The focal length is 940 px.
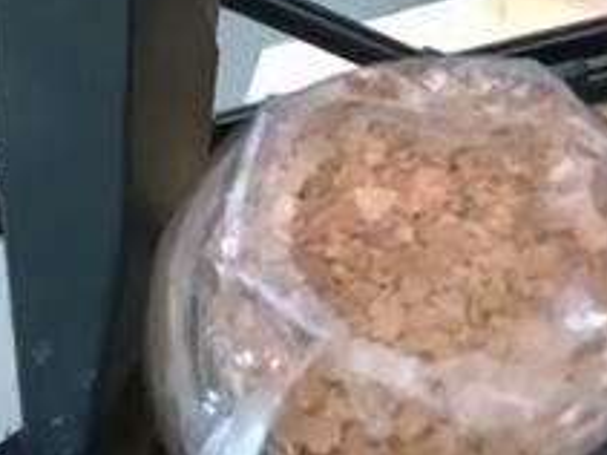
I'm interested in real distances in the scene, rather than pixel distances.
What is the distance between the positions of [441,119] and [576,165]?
0.01m

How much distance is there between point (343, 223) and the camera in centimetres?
7.0

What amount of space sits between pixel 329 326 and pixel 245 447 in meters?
0.01

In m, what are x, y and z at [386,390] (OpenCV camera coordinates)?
(0.006, 0.011, 0.064)

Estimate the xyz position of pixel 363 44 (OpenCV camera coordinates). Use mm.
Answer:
(41, -123, 624)

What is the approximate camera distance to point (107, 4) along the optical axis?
67 mm

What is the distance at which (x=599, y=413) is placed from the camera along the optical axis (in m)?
0.06

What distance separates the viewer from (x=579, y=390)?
0.205ft

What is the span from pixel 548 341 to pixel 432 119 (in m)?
0.02

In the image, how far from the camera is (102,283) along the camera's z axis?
0.06 metres

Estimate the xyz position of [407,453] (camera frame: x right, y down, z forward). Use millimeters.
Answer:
(7, 15, 62)

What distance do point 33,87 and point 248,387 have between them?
0.03 metres

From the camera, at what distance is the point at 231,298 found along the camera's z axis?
0.221ft

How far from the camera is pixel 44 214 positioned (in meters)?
0.06

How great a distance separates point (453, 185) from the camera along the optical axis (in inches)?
2.77

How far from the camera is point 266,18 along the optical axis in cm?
61.6
